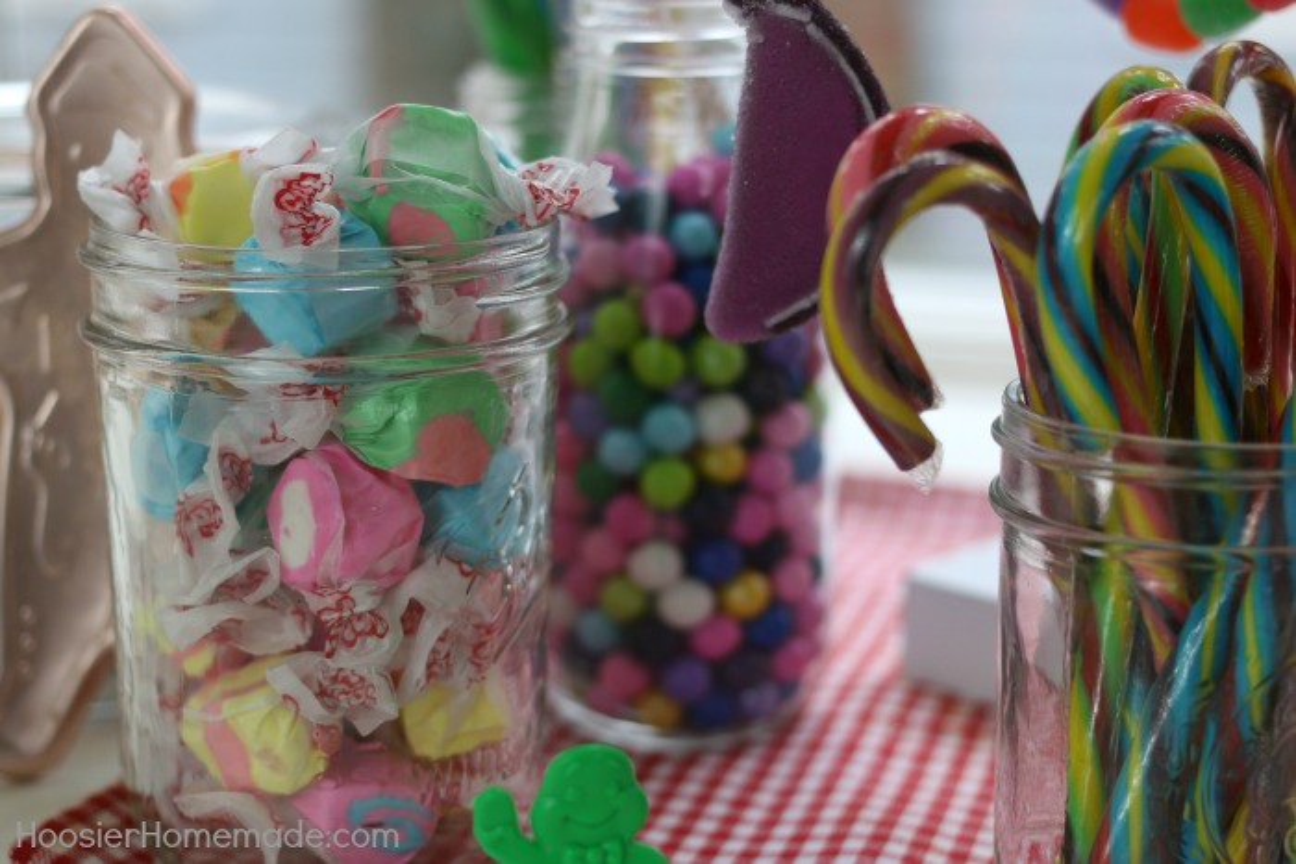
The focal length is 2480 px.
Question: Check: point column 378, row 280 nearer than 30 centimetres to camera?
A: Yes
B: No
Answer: B

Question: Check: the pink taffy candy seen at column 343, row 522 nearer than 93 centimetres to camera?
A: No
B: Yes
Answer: B

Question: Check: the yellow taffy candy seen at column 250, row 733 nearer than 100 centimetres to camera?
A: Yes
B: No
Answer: A

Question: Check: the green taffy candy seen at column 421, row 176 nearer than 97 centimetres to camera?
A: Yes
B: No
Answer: A

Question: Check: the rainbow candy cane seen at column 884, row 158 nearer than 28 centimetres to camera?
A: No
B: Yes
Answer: A

